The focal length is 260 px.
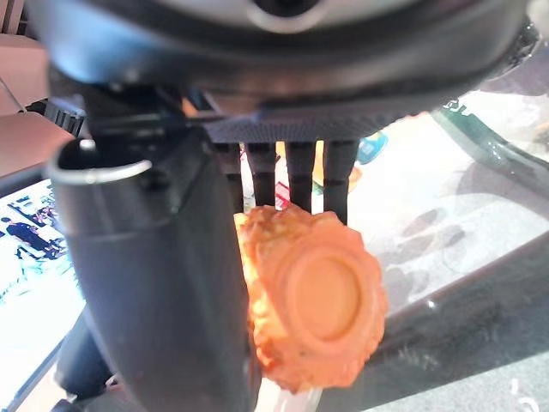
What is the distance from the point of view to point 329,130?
0.068 metres

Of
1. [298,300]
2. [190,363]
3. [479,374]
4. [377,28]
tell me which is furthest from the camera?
[479,374]

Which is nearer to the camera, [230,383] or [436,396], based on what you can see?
[230,383]

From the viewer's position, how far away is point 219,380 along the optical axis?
7.0 cm

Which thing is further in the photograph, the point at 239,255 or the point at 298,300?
the point at 298,300

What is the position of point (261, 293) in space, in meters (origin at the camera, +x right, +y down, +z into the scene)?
(-0.005, 0.031, 0.100)

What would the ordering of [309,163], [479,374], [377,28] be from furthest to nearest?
1. [479,374]
2. [309,163]
3. [377,28]

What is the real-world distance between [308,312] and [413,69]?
84 mm

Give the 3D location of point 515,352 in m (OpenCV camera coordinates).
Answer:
(0.156, 0.089, 0.163)

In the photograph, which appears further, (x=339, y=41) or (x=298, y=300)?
(x=298, y=300)

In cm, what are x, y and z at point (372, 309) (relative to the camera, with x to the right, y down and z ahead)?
(4.2, 4.0, 10.9)

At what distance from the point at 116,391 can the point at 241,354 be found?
0.450ft

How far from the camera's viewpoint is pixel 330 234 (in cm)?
11.1

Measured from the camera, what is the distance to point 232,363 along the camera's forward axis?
72 millimetres

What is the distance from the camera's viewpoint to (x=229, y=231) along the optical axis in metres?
0.065

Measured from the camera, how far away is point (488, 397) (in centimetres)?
16.2

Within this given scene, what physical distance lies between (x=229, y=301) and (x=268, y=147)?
90mm

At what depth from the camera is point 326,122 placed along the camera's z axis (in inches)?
2.41

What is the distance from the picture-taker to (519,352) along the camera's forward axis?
16.2 cm

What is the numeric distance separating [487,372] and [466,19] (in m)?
0.220

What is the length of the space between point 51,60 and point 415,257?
0.324 metres

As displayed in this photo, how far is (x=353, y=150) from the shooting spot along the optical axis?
0.116 metres

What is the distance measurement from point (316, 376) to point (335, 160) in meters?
0.090
